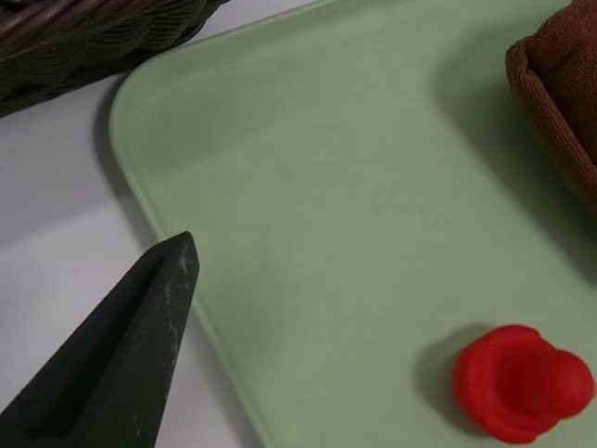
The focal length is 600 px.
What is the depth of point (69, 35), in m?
0.16
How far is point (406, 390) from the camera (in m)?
0.24
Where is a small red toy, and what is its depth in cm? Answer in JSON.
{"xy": [525, 386], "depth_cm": 22.3}
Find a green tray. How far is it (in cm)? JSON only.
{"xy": [323, 140], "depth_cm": 25.8}
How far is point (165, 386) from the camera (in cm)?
10.5
